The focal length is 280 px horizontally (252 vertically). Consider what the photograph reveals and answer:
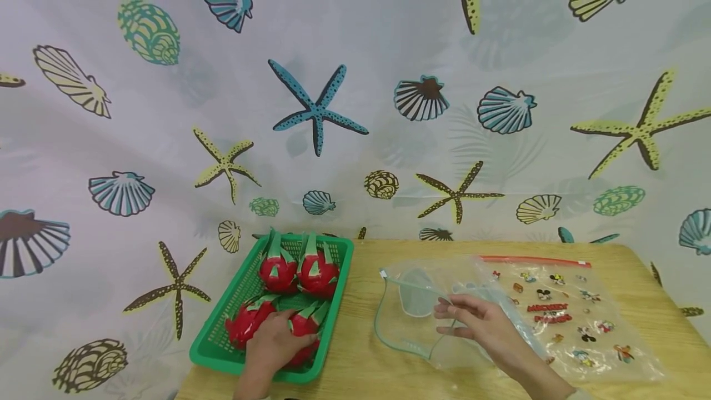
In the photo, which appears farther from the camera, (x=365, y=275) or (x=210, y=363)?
(x=365, y=275)

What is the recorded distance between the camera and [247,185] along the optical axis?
72.3 centimetres

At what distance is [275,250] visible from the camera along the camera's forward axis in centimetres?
68.3

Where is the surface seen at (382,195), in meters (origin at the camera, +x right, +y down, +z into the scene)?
(0.071, -0.010, 0.689)

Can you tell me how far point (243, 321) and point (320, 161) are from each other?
1.312 feet

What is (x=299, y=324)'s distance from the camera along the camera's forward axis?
53.1cm

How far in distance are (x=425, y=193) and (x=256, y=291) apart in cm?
49.1

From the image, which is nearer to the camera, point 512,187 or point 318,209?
point 512,187

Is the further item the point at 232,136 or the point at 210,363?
the point at 232,136

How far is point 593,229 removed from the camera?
0.68 meters

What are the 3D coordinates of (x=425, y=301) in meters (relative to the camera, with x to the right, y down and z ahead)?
(0.154, 0.244, 0.602)

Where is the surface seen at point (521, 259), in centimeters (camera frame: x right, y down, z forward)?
(41.4, 16.3, 68.9)

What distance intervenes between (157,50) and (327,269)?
1.842 ft

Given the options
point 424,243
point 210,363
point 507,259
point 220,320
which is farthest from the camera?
point 424,243

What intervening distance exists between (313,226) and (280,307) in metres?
0.25

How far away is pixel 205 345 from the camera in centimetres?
54.7

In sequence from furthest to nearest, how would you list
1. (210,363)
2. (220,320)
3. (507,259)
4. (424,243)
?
(424,243) > (507,259) > (220,320) > (210,363)

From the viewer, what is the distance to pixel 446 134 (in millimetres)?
543

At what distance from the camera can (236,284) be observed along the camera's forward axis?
0.63m

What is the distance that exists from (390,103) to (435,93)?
0.08 meters

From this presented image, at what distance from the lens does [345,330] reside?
0.62 m

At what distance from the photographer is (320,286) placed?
628 millimetres

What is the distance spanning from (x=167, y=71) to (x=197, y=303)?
51.9 cm
